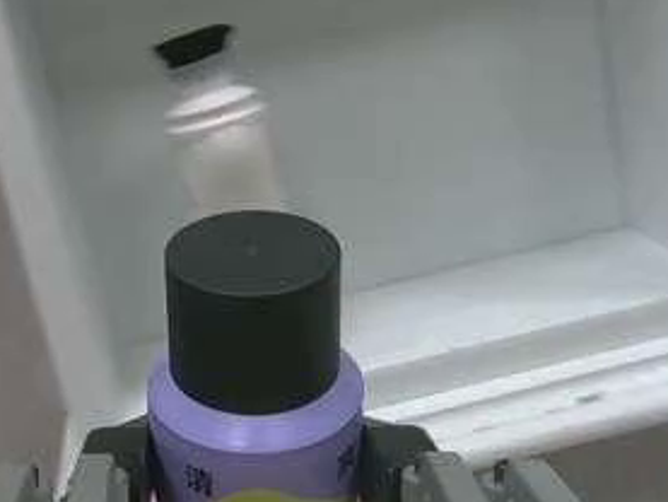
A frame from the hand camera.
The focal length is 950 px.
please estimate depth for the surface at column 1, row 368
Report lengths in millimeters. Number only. 468
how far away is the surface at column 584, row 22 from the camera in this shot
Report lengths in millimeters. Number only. 479
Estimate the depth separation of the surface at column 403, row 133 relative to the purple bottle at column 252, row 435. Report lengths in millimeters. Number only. 295
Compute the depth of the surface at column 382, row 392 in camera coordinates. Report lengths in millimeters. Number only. 404
